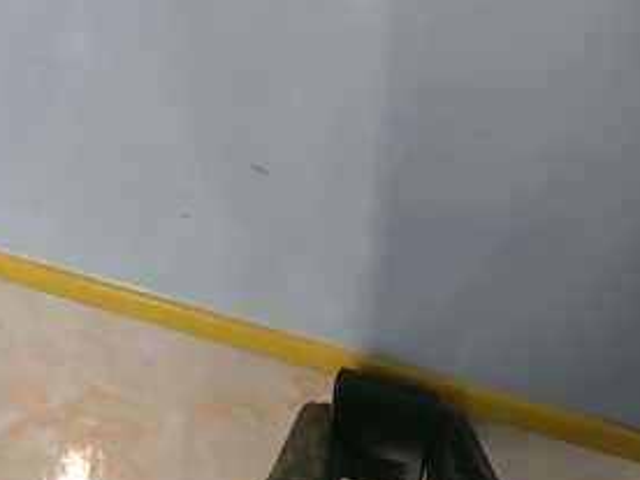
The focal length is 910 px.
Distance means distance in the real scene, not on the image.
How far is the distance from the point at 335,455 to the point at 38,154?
7.9 cm

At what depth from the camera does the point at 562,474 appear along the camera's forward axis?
0.144 meters

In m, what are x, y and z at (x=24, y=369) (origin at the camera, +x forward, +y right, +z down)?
(0.178, -0.056, 0.025)

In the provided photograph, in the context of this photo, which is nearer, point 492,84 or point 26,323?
point 492,84

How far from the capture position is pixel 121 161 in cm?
16.1

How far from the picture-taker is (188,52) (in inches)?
6.03

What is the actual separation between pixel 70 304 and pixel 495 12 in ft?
0.300

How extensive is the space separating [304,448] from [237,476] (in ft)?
0.166

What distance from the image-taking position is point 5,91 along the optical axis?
166 mm

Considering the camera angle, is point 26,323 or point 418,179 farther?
point 26,323

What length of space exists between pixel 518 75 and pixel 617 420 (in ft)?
0.186

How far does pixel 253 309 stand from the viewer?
159 mm

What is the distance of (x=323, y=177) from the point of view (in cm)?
14.9

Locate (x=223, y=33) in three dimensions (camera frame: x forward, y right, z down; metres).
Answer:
(0.151, -0.015, -0.033)

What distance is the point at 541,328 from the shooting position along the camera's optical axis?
0.465ft

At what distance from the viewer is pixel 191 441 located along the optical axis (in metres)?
0.168

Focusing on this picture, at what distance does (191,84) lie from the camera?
0.154m

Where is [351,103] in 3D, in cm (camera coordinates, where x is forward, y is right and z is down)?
(14.6, 0.5, -2.1)

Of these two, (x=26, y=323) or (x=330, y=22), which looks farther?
(x=26, y=323)

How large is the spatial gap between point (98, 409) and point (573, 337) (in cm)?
9.0

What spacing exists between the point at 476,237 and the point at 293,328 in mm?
36
